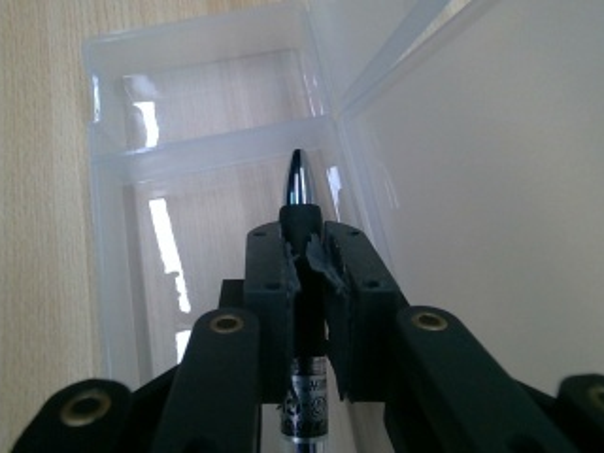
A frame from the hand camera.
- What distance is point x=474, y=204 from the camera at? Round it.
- It's about 0.13 metres away.
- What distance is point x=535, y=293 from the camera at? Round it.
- It's about 0.13 metres away.
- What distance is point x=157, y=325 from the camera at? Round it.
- It's about 0.12 metres away.
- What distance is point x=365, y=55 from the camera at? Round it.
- It's about 0.15 metres away.
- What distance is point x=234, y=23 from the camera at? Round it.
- It's about 0.15 metres away.
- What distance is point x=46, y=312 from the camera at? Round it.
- It's about 0.12 metres away.
